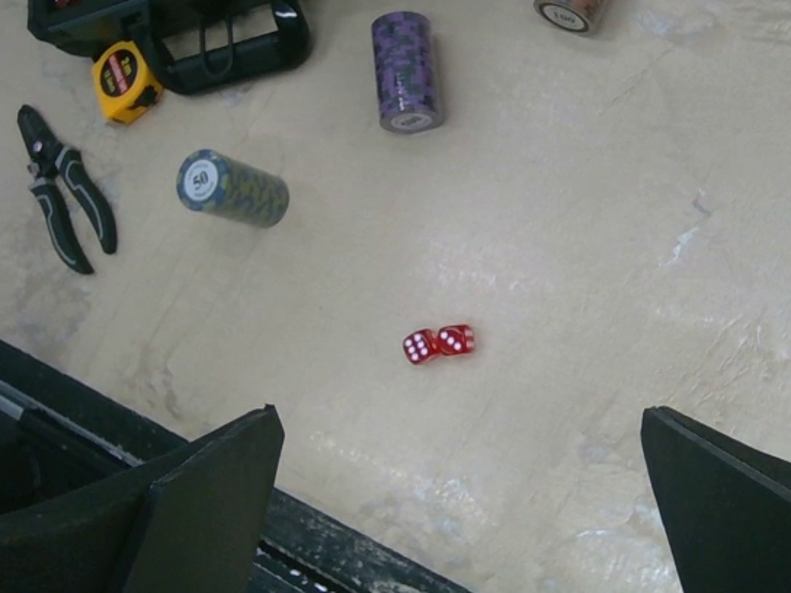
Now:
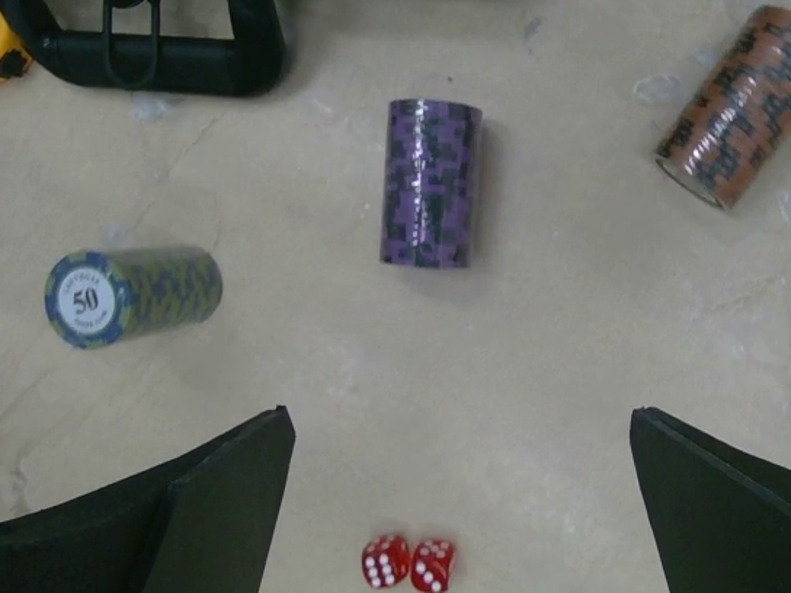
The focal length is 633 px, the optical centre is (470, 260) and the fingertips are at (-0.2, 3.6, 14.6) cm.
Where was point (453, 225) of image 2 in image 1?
[419, 83]
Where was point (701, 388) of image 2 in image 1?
[617, 158]
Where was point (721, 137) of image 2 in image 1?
out of view
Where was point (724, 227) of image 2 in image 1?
[604, 48]
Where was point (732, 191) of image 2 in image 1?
[584, 4]
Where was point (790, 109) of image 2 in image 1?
out of view
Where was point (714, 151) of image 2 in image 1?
out of view
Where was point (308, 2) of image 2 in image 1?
[322, 4]
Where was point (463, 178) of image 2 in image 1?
[421, 55]
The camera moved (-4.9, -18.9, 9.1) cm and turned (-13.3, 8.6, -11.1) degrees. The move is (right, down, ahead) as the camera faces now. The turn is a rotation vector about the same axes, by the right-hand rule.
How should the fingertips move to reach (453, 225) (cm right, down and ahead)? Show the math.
Same point in image 1: (419, 83)
Lens distortion: small
With the camera's turn undone = (419, 83) rotated by (13.3, -8.6, 11.1) degrees = (367, -112)
Parallax in y = -112 - 225 = -337 px
Pixels from centre = -112 - 260 = -372 px
Depth = (focal length * move down - pixels from centre * move ahead) / parallax = (633 * (-18.9) - (-372) * 9.1) / (-337) = (-11963.7 - (-3385.2)) / (-337) = -8578.5 / (-337) = 25.5 cm
Right of the camera = (x - centre x) * depth / focal length = (453 - 470) * 25.5 / 633 = -0.7 cm
Down from the camera = (y - centre y) * depth / focal length = (225 - 260) * 25.5 / 633 = -1.4 cm
Offset = (right, down, depth) - fingertips = (-0.7, -1.4, 25.5) - (-0.2, 3.6, 14.6) = (-0.5, -5.0, 10.9) cm
Would the fingertips close on that exact spot? no
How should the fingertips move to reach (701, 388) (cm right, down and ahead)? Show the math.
Same point in image 1: (617, 158)
Lens distortion: small
With the camera's turn undone = (617, 158) rotated by (13.3, -8.6, 11.1) degrees = (558, 27)
Parallax in y = 27 - 388 = -361 px
Pixels from centre = 27 - 260 = -233 px
Depth = (focal length * move down - pixels from centre * move ahead) / parallax = (633 * (-18.9) - (-233) * 9.1) / (-361) = (-11963.7 - (-2120.3)) / (-361) = -9843.4 / (-361) = 27.3 cm
Right of the camera = (x - centre x) * depth / focal length = (701 - 470) * 27.3 / 633 = 10.0 cm
Down from the camera = (y - centre y) * depth / focal length = (388 - 260) * 27.3 / 633 = 5.5 cm
Offset = (right, down, depth) - fingertips = (10.0, 5.5, 27.3) - (-0.2, 3.6, 14.6) = (10.2, 1.9, 12.7) cm
Would the fingertips close on that exact spot? no
